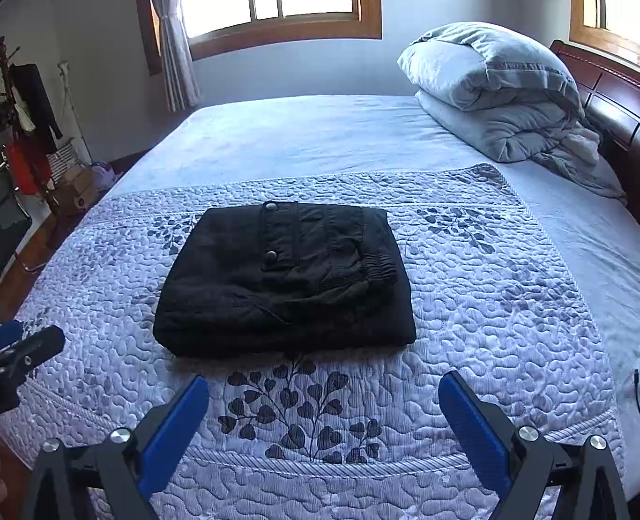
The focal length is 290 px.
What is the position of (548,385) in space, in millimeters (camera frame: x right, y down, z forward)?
(314, 160, 271)

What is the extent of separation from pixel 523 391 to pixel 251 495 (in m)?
0.358

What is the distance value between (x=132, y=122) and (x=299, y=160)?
81.42 inches

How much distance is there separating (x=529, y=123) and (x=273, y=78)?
63.96 inches

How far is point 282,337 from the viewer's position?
1.042ft

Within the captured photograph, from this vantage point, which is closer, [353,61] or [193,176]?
[193,176]

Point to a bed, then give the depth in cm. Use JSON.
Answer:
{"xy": [305, 127], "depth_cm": 101.8}

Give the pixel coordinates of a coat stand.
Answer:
(3, 60)

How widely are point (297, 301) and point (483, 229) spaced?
420 mm

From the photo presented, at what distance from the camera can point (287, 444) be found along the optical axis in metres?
0.274

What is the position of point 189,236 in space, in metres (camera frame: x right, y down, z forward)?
(-0.200, -0.039, 0.413)

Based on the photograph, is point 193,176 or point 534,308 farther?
point 193,176

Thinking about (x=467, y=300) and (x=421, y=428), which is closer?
(x=421, y=428)

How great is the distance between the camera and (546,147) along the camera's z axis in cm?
73.7

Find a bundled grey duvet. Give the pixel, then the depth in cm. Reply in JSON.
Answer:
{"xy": [497, 94], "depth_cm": 71.3}

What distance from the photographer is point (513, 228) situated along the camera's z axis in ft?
1.677

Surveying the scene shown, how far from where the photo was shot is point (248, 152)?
89.1 centimetres

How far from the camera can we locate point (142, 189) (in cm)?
79.1

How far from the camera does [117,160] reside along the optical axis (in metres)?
2.122

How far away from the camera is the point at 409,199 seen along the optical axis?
2.006ft
